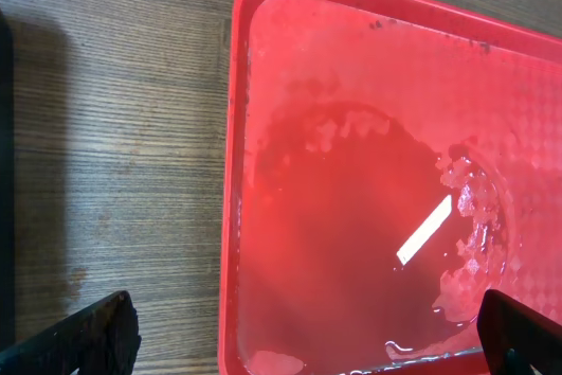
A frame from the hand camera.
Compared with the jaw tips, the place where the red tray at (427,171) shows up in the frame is higher.
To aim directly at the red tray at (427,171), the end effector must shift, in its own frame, down.
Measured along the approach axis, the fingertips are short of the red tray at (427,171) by 0.185 m.
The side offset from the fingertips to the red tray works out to 0.096 m right.
